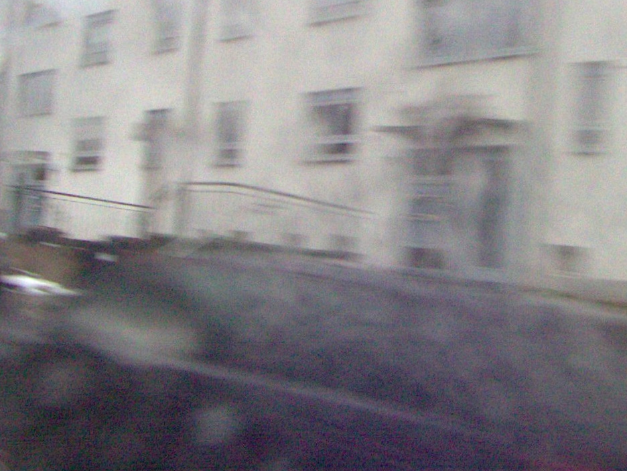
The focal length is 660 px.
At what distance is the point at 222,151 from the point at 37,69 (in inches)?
335

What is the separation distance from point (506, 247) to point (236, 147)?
6.70 m

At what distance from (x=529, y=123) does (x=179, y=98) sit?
347 inches

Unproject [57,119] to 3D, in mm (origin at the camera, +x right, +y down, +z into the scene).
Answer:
(-7120, -3134, 19436)

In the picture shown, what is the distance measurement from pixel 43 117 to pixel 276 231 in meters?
9.97

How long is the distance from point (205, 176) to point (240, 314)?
12933 millimetres

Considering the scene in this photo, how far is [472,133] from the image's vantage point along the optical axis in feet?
20.2

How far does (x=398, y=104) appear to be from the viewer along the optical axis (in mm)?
12189

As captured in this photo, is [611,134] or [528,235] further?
[528,235]

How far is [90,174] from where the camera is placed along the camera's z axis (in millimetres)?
18315

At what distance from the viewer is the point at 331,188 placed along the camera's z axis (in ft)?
42.9

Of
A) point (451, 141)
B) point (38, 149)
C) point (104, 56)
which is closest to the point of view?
point (451, 141)

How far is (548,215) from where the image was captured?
10238 millimetres

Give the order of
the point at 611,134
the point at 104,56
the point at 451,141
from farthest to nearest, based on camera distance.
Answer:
1. the point at 104,56
2. the point at 611,134
3. the point at 451,141

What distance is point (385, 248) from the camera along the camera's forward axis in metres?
12.2

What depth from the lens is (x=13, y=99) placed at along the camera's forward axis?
69.4 feet

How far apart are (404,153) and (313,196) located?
2.19 m

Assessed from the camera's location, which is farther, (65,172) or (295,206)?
(65,172)

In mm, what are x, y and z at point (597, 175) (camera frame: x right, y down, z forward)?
(4358, -882, 9786)

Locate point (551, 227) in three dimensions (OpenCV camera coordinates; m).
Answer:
(3.78, -0.13, 10.19)

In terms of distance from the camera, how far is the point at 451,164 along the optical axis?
20.5 feet

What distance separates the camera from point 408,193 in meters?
12.1

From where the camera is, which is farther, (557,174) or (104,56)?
(104,56)
